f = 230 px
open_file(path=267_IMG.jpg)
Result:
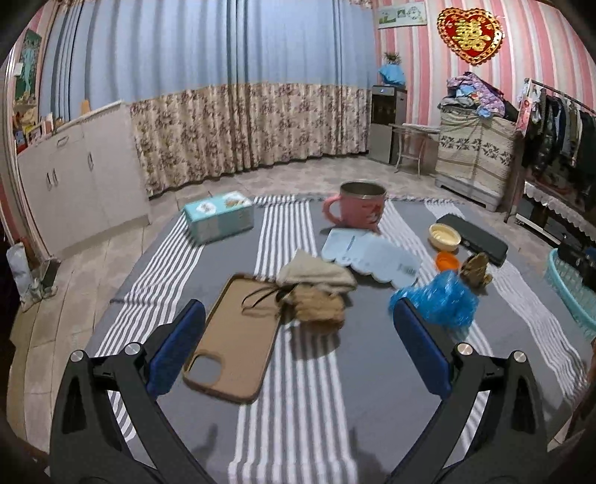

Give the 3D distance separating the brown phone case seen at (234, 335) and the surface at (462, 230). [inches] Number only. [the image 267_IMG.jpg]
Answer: 15.9
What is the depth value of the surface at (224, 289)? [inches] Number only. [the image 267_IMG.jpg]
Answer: 10.0
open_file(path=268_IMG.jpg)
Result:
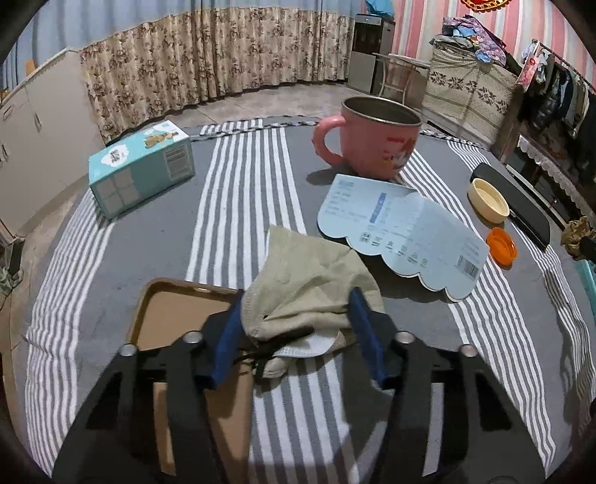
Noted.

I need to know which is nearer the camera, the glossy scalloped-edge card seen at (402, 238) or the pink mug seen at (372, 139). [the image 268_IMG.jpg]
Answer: glossy scalloped-edge card
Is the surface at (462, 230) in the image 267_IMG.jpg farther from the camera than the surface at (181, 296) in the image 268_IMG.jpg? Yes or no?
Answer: Yes.
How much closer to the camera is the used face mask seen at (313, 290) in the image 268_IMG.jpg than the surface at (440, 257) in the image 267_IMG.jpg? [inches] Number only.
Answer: 7.4
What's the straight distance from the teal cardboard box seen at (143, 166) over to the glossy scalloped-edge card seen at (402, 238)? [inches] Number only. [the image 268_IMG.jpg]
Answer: 8.5
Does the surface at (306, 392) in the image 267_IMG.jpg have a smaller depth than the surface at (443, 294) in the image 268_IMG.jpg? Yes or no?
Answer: No.
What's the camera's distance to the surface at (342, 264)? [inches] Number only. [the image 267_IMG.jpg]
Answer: 11.3
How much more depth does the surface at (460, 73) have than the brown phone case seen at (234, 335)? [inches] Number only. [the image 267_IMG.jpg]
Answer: 52.3
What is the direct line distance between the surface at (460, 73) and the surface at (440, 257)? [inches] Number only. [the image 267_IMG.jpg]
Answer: 106.4
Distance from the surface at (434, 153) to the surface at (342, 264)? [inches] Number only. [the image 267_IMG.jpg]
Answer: 100.3
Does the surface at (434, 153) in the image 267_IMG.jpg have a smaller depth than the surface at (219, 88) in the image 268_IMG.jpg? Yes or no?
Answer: No.
